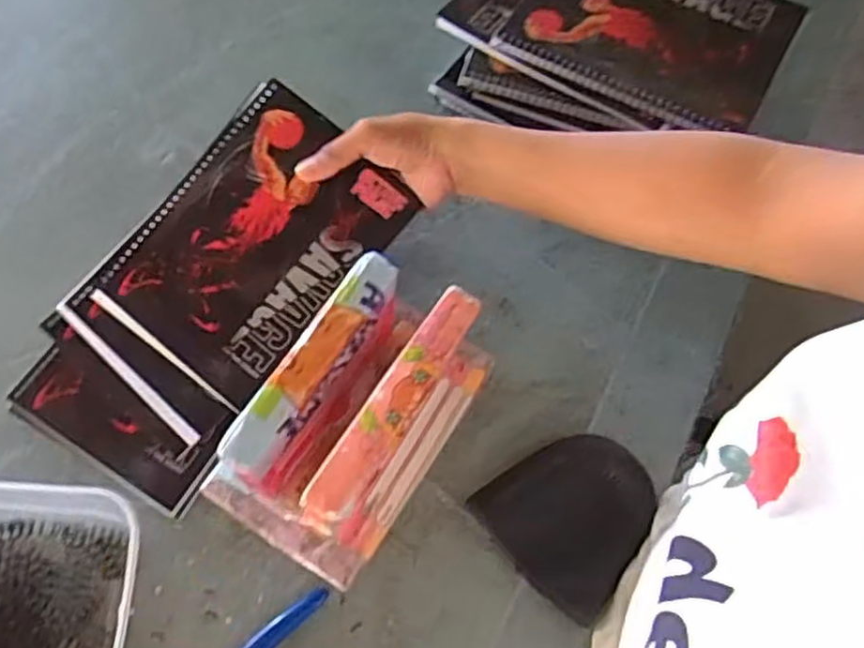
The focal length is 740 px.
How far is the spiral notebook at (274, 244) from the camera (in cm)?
52.2
